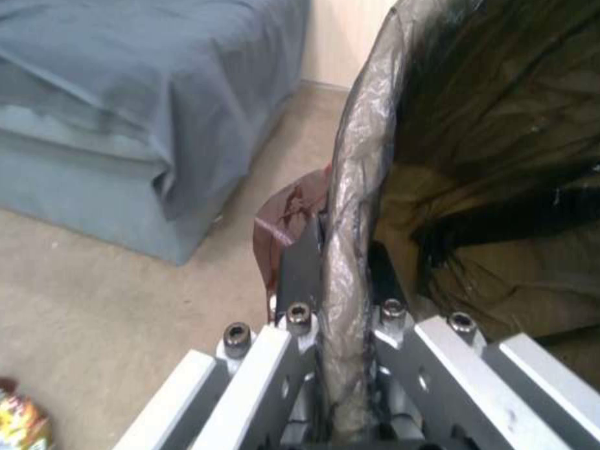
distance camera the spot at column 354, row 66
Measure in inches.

Approximately 44.6 inches

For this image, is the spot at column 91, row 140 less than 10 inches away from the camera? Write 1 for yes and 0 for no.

0

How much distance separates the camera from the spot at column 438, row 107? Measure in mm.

Approximately 163 millimeters

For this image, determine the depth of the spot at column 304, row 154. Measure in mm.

Approximately 885 millimeters

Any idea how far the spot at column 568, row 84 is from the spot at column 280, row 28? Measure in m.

Approximately 0.668 meters

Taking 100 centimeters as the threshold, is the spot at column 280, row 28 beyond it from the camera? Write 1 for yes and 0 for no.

0

